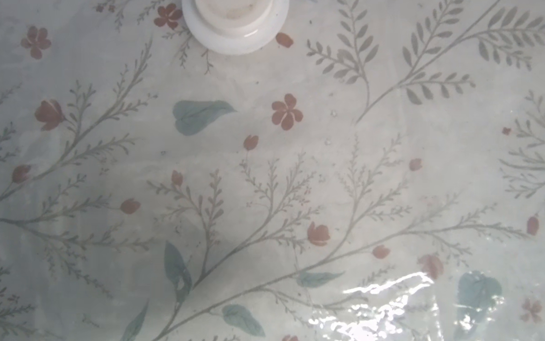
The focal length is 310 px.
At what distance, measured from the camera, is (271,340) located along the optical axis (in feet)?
0.479

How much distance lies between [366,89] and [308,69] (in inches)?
1.23

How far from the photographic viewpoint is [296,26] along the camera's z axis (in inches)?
6.67

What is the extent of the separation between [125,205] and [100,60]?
0.245 feet

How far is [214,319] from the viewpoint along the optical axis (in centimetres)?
14.7

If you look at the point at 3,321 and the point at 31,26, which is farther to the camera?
the point at 31,26

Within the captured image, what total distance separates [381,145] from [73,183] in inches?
6.28

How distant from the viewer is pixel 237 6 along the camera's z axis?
15.2 cm

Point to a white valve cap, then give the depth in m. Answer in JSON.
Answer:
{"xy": [235, 0], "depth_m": 0.153}

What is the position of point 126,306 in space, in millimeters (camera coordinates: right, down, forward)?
(-73, 64, 147)

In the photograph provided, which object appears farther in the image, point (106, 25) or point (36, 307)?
point (106, 25)

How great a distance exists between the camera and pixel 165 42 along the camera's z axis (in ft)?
0.546

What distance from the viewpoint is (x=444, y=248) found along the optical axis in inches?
6.08

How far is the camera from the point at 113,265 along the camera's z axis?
149mm

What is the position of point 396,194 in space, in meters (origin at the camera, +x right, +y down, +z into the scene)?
(0.061, 0.012, 0.158)

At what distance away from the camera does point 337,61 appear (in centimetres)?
16.7

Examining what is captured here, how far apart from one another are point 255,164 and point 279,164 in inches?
0.49

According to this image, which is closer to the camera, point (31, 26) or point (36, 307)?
point (36, 307)
